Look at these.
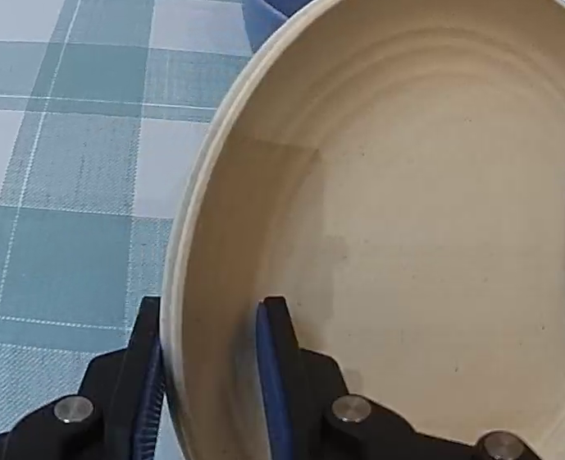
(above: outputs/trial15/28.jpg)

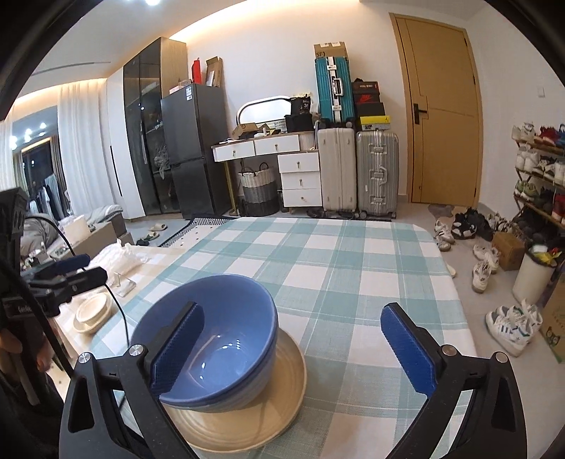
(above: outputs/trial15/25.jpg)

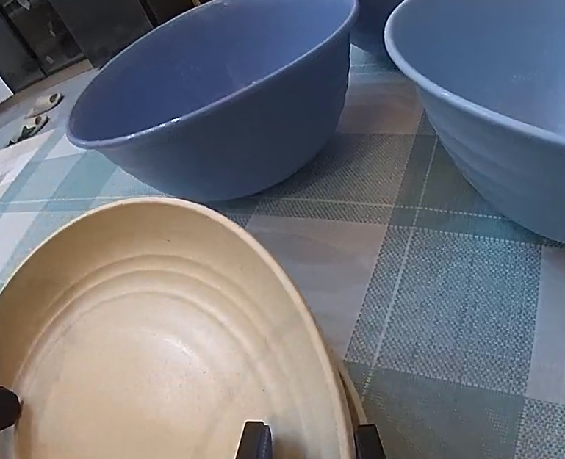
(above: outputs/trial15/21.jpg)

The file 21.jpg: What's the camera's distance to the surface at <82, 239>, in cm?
About 18cm.
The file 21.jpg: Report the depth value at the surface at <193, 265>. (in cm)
About 16cm.
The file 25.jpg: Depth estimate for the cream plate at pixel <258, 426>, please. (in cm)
About 18cm.
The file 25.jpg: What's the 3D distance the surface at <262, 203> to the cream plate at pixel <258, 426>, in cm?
About 209cm.
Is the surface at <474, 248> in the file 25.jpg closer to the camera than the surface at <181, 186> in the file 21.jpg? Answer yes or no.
No.
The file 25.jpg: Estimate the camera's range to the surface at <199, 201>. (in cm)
About 227cm.
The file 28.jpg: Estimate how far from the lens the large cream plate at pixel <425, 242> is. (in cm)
About 17cm.
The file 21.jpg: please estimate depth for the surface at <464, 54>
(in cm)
About 21cm.
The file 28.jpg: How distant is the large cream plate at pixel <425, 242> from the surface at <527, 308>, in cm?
About 6cm.
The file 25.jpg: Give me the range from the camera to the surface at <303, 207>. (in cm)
About 215cm.
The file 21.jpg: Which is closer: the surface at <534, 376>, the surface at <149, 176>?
The surface at <534, 376>.
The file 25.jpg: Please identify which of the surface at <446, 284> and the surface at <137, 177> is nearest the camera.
The surface at <446, 284>.
